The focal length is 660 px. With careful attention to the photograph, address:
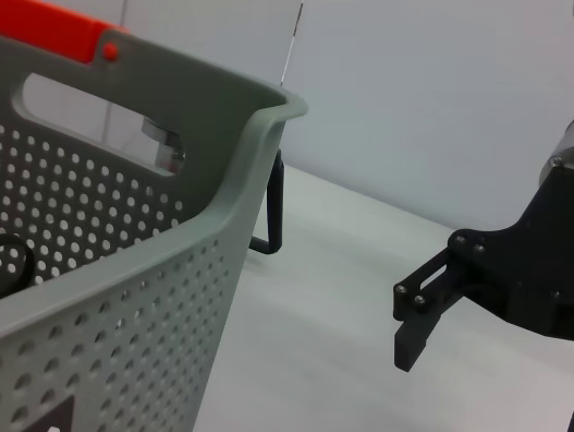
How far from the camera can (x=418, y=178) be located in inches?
34.46

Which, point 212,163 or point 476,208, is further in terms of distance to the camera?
point 476,208

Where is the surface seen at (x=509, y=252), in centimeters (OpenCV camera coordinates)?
(11.4, 1.9, 34.4)

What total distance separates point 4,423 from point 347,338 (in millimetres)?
363

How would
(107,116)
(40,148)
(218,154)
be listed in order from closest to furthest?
(218,154), (40,148), (107,116)

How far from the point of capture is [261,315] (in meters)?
0.51

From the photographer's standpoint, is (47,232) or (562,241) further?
(47,232)

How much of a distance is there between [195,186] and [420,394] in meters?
0.23

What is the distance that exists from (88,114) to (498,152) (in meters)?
0.51

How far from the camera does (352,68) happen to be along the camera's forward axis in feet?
2.88

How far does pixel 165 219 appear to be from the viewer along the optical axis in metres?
0.35

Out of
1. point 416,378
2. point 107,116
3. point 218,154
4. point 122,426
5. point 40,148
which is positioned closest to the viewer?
point 122,426

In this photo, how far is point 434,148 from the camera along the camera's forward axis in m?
0.86

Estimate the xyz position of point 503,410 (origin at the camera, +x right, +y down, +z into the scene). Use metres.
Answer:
(0.154, 0.139, 0.475)

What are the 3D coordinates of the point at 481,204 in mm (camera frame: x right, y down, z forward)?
(248, -14, 852)

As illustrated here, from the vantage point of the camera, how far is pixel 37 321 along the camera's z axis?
153 millimetres

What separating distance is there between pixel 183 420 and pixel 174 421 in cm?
1.4

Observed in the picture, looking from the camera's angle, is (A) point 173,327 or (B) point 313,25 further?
(B) point 313,25

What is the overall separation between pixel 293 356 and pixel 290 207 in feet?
1.03

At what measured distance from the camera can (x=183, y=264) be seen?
231mm

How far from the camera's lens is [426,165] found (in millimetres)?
868

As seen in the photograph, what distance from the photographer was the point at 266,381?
1.401 ft

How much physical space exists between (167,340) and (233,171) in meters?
0.07
